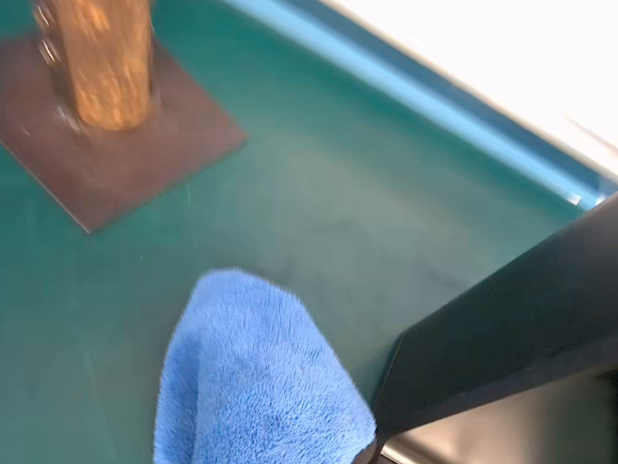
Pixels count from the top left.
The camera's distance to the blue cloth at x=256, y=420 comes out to 15.8 centimetres.
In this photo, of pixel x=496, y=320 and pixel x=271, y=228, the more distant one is pixel x=271, y=228.
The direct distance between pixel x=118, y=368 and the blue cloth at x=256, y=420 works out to 11.1 centimetres.
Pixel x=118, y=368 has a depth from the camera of 22.7 centimetres.
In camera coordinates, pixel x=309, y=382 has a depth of 17.4 centimetres.
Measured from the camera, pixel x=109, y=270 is 25.4 centimetres away.
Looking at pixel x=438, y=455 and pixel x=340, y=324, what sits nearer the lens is pixel x=438, y=455.
